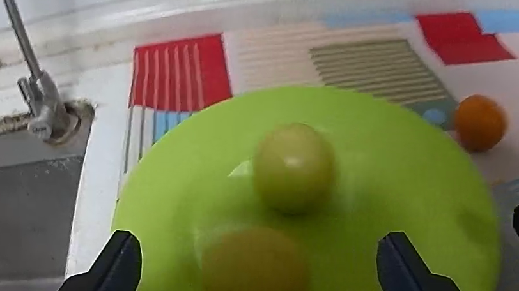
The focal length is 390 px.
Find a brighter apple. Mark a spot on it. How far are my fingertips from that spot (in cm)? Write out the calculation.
Where the fingertips would meet: at (258, 237), depth ~ 13.1 cm
Brighter apple: at (294, 168), depth ~ 20.2 cm
Forward = object depth - fingertip depth = 20.2 - 13.1 = 7.1 cm
Right of the fingertips ~ 1.9 cm
Down from the fingertips ~ -1.8 cm
Distance = sqrt(forward**2 + right**2 + down**2) = sqrt(7.1**2 + 1.9**2 + (-1.8)**2) = 7.6 cm
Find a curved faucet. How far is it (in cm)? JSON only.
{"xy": [8, 8], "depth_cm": 24.2}
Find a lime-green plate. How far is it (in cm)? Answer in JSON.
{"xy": [392, 161], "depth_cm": 24.5}
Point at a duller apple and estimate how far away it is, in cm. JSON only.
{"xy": [255, 289], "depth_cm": 15.0}
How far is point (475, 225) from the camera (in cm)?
19.4
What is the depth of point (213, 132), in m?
0.267
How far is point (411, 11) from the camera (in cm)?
39.6
